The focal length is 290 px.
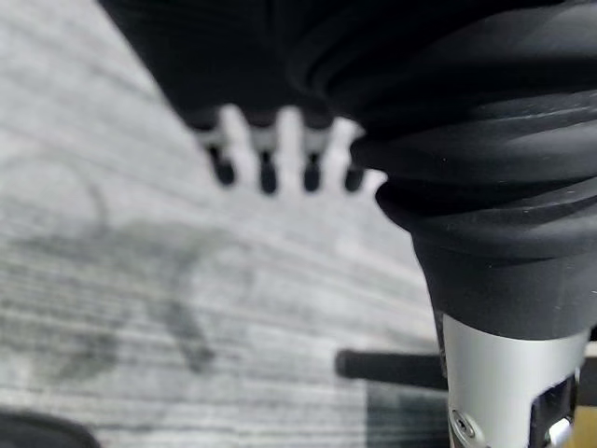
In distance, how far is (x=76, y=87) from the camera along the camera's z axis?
1.013ft

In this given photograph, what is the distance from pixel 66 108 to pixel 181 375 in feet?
0.953

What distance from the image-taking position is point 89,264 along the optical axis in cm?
26.3

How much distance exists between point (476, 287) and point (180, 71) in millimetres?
106

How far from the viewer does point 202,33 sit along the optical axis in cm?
7.1

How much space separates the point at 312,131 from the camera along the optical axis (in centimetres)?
12.9

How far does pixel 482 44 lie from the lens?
5.1cm

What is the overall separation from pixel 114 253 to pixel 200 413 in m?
0.172

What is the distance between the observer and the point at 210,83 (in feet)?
0.293

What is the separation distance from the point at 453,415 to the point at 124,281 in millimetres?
280

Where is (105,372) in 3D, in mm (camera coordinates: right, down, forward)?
(-166, 110, 244)

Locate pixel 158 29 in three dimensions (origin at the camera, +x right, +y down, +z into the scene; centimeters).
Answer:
(-3.5, -5.1, 7.0)

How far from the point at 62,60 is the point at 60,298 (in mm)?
255

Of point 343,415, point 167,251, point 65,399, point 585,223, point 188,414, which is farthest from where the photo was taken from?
point 343,415

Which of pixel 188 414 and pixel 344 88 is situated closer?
pixel 344 88

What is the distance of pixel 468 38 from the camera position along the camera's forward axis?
0.169 feet

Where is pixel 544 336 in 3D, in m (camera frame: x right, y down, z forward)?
(0.070, 0.028, 0.085)

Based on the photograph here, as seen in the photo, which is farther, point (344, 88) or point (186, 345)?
point (186, 345)

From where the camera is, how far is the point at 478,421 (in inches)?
4.38

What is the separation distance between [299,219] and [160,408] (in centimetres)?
28.3

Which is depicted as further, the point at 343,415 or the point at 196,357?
the point at 343,415

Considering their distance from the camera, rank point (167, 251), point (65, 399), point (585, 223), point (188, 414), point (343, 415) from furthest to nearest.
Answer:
point (343, 415)
point (167, 251)
point (188, 414)
point (65, 399)
point (585, 223)

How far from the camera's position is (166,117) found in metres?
0.364
